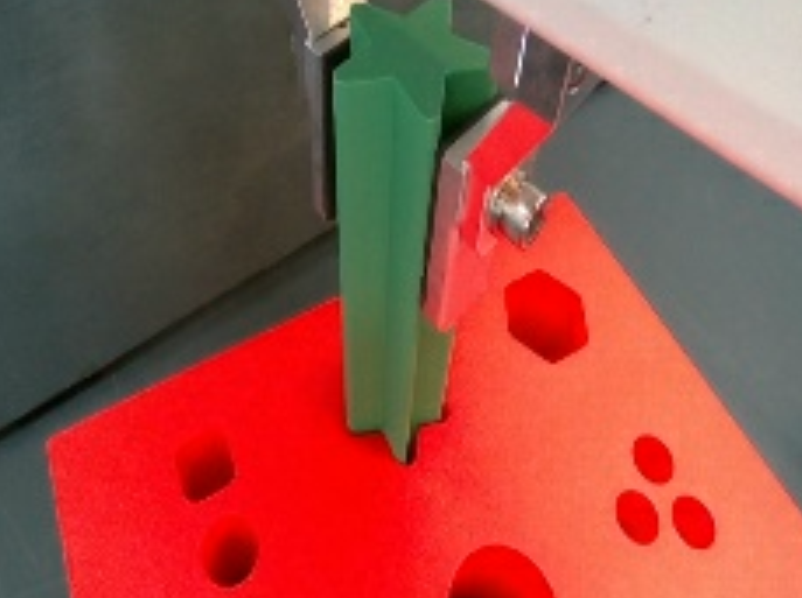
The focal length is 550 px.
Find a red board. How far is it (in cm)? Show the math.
Pixel: (239, 557)
Opposite edges: (57, 496), (786, 496)
Span in the image = 786 - 57 = 729 px
Real span: about 25.7 cm
Distance = focal length * real span / span in the image = 550 * 25.7 / 729 = 19.4 cm
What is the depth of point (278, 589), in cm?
17.4
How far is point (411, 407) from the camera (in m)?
0.17
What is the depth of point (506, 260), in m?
0.24
